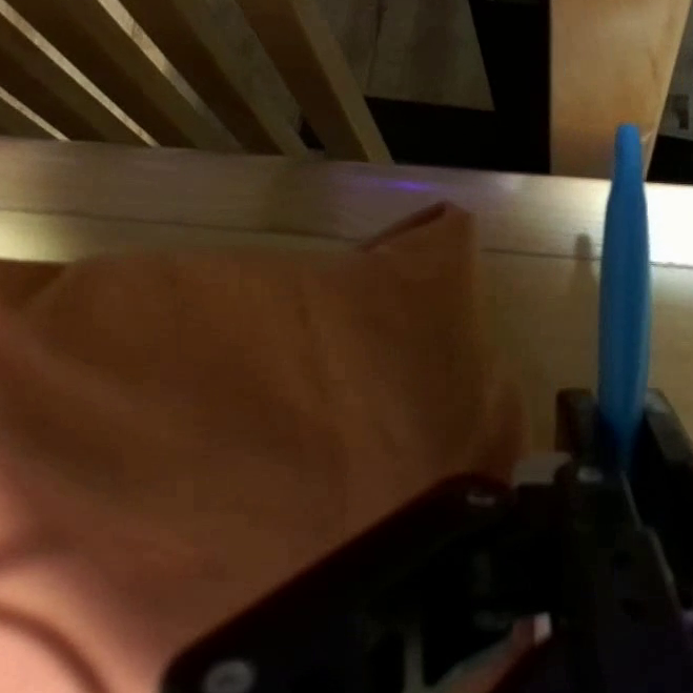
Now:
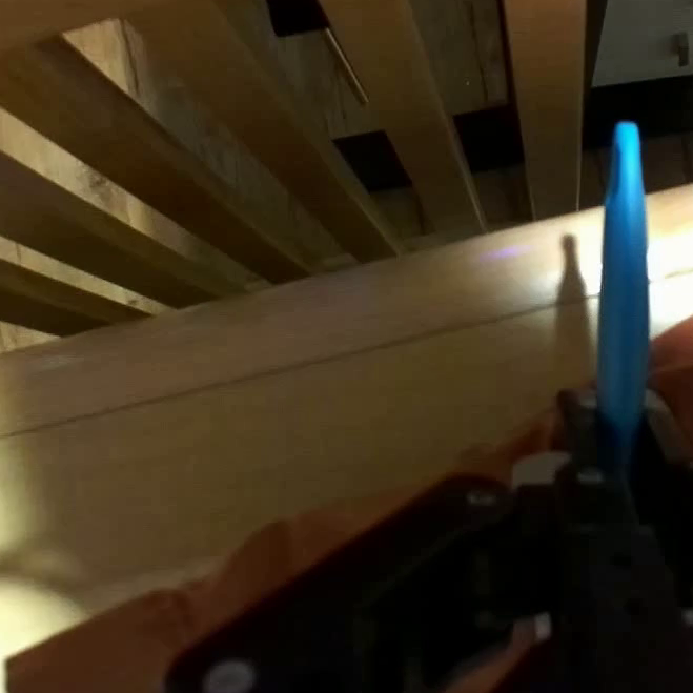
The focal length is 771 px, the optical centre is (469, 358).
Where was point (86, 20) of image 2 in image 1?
out of view
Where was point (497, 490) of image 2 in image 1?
on the gripper
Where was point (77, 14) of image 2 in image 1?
out of view
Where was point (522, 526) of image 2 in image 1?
on the gripper
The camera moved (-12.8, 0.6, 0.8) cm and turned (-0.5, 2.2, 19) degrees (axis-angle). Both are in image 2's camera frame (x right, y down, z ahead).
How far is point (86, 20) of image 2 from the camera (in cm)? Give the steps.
In image 1: out of view, so can't triangulate
Depth by eye ≈ 17.4 cm
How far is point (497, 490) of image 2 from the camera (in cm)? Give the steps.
In image 1: it moves with the camera, so can't triangulate
Depth by eye ≈ 12.2 cm
